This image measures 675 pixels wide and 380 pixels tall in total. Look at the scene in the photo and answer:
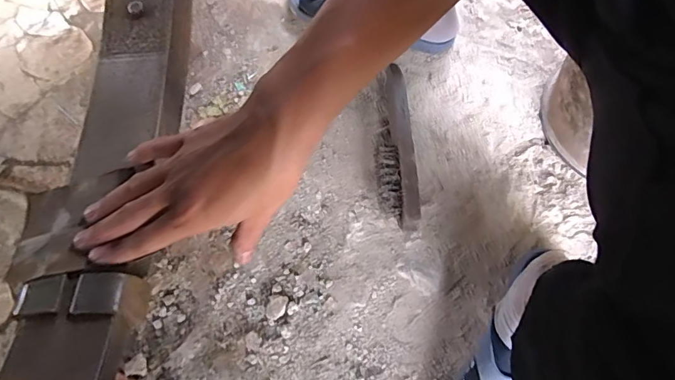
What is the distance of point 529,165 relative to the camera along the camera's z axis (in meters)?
0.588

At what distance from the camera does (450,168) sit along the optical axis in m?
0.600

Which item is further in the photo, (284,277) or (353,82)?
(284,277)

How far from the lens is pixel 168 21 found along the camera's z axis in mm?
412

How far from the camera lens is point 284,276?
582 millimetres

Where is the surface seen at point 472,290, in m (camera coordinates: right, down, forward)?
(0.173, 0.127, 0.552)

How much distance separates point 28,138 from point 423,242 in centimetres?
58.1

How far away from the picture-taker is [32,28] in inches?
29.57

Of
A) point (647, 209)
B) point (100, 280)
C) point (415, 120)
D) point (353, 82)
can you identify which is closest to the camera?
point (647, 209)

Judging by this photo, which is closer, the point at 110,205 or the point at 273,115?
the point at 273,115

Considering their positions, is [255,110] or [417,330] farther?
[417,330]

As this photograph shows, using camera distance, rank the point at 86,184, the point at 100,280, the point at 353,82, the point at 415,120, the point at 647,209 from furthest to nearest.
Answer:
the point at 415,120, the point at 86,184, the point at 100,280, the point at 353,82, the point at 647,209

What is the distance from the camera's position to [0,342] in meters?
0.605

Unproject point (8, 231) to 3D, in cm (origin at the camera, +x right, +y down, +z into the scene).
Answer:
(-42.6, 5.0, 65.0)

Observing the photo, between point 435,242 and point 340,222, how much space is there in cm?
12.8

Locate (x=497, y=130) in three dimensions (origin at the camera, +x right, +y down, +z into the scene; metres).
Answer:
(0.232, -0.086, 0.604)

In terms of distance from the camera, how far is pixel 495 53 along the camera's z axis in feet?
2.103

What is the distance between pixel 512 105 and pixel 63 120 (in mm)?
658

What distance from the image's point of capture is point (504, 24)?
2.132 ft

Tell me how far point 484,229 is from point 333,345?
241 mm

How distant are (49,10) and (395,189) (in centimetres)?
64.1

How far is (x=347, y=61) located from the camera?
0.879 ft

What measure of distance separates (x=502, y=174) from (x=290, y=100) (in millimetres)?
411
